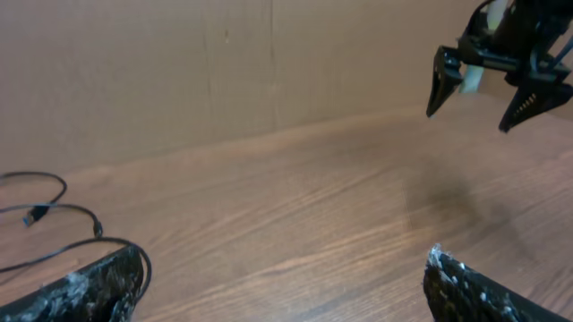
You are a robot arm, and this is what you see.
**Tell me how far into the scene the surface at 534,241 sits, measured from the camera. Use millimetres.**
Around 407 millimetres.

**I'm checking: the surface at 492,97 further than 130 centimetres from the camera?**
nope

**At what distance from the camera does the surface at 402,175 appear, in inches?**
Around 21.7 inches.

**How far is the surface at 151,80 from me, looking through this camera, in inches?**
21.9 inches, roughly.

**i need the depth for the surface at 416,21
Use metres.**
0.758 metres, roughly.

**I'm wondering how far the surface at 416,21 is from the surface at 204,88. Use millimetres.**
~578 millimetres

